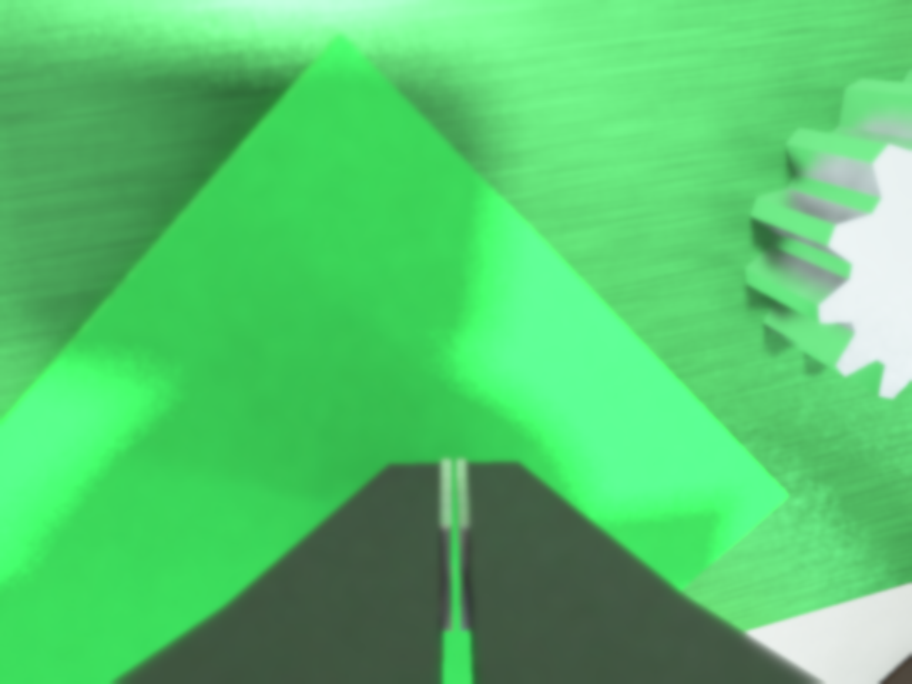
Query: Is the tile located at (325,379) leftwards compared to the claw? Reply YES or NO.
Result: YES
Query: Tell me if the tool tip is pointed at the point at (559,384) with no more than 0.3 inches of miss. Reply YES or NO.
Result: NO
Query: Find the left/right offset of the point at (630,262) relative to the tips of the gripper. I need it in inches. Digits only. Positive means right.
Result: 1.0
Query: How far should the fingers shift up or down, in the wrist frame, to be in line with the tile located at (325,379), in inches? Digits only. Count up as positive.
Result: 0.7
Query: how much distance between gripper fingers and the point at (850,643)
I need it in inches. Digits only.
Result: 4.6
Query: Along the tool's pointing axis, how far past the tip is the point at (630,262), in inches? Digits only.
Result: 0.7
